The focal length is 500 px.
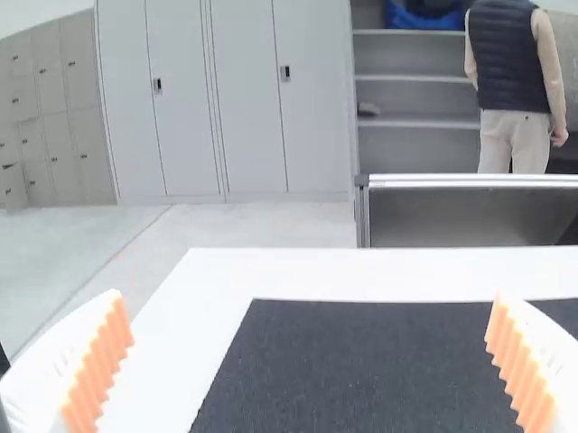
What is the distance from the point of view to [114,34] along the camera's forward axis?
11.657 ft

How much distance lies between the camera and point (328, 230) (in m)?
3.34

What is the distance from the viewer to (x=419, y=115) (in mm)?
3859

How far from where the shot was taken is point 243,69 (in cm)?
355.7

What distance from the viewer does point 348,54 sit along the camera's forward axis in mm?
3353

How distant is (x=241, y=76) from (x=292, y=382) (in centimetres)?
325.0

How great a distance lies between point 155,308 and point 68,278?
2308 millimetres

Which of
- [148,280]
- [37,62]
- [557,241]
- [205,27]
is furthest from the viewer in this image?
[37,62]

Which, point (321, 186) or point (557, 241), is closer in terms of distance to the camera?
point (557, 241)

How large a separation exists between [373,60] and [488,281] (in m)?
3.17

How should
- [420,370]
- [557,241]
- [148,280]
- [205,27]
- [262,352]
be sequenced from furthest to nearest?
[205,27] > [148,280] > [557,241] > [262,352] > [420,370]

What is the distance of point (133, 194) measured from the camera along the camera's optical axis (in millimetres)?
4102

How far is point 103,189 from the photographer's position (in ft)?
13.50

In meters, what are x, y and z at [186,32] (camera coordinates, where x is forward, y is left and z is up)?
(3.490, 1.000, 1.502)

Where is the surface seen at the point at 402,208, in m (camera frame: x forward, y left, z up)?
(1.442, -0.255, 0.047)

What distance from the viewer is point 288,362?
71.3 cm

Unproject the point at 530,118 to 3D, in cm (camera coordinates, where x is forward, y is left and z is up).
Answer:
(204.8, -99.1, 49.0)

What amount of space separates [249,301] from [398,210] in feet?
2.22

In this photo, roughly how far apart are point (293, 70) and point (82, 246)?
2.03 meters

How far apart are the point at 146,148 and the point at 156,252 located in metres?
1.20

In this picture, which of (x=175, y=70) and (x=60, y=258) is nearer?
(x=60, y=258)

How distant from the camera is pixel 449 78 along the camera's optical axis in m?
3.65

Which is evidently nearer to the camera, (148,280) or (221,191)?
(148,280)
